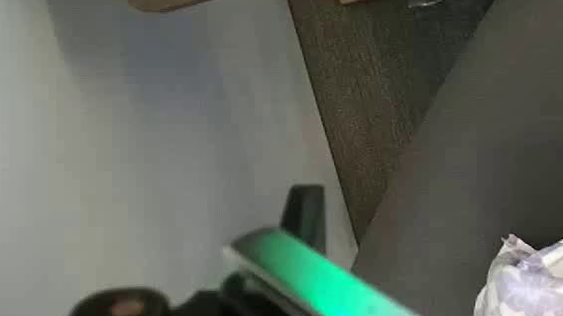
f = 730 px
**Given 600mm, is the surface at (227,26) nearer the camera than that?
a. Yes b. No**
b

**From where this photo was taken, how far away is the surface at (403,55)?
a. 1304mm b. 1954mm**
a

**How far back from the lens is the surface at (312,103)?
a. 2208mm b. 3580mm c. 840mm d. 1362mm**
d

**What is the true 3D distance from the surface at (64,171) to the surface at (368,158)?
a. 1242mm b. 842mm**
b

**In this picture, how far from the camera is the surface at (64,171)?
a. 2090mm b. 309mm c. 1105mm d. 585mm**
d

